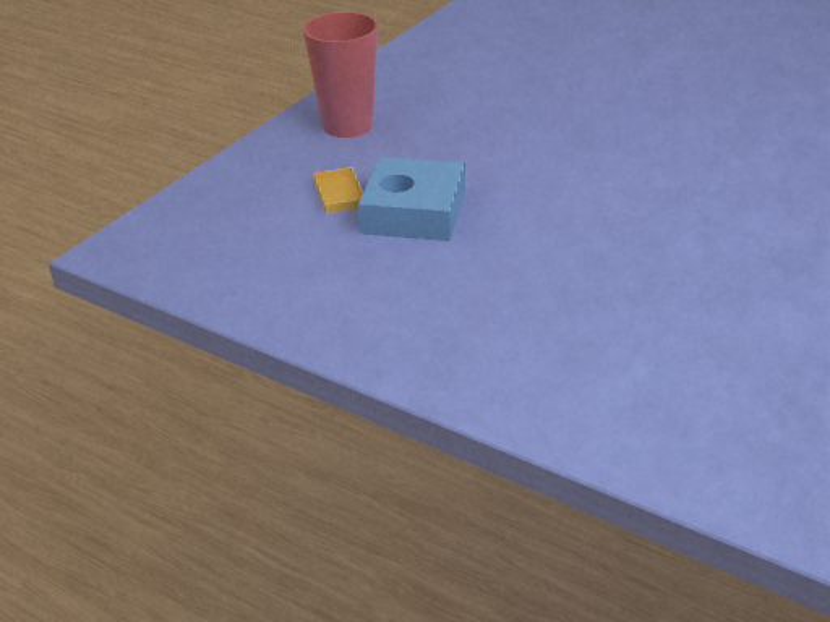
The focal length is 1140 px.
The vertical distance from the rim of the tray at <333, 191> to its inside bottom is 0.8 centimetres.
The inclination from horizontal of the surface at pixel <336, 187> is 0°.
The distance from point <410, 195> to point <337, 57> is 19.0 centimetres.
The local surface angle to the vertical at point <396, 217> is 0°.
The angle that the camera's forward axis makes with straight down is 53°.
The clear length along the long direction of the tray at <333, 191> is 6.1 centimetres.
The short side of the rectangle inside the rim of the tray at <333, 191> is 3.7 centimetres.
